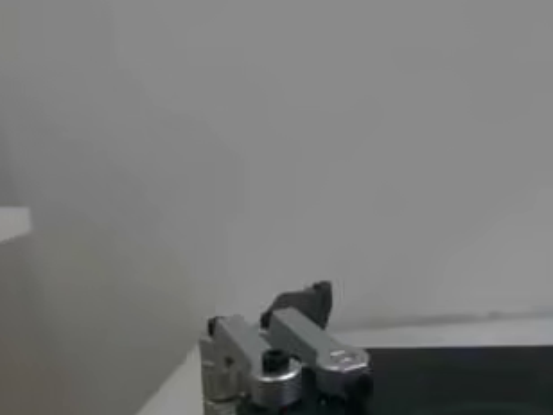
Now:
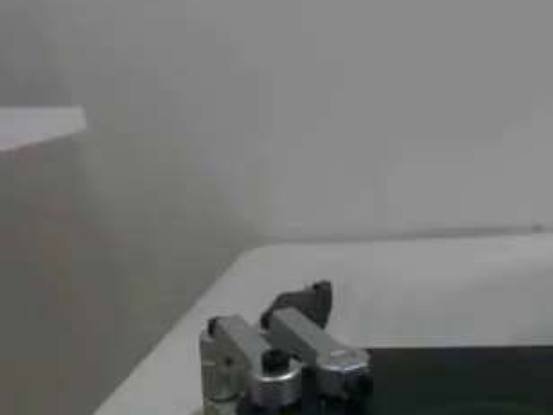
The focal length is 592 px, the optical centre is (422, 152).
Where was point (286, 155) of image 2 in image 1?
[243, 243]
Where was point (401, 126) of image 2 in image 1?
[359, 213]
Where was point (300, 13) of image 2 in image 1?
[258, 104]
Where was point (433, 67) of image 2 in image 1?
[390, 155]
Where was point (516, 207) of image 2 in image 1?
[475, 292]
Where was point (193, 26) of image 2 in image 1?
[150, 116]
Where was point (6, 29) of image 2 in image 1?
out of view
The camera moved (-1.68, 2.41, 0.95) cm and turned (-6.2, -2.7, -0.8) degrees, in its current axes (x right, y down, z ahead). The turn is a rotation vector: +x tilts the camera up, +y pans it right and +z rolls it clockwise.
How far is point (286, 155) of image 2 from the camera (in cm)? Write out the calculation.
Match in image 1: (243, 243)
Lens distortion: small
Without the rotation = (243, 243) rotated by (6.2, 2.7, 0.8) degrees = (274, 175)
Shift in y = 175 - 155 = 20 px
Pixels from centre = 175 - 152 = 23 px
Depth = (focal length × move down - pixels from centre × move ahead) / shift = (592 × 2.41 - 23 × 0.95) / 20 = (1426.72 - 21.85) / 20 = 1404.87 / 20 = 70.2 cm
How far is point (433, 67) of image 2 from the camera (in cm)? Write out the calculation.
Match in image 1: (390, 155)
Lens distortion: small
Without the rotation = (390, 155) rotated by (6.2, 2.7, 0.8) degrees = (418, 90)
Shift in y = 90 - 67 = 23 px
Pixels from centre = 90 - 152 = -62 px
Depth = (focal length × move down - pixels from centre × move ahead) / shift = (592 × 2.41 - (-62) × 0.95) / 23 = (1426.72 - (-58.9)) / 23 = 1485.62 / 23 = 64.6 cm
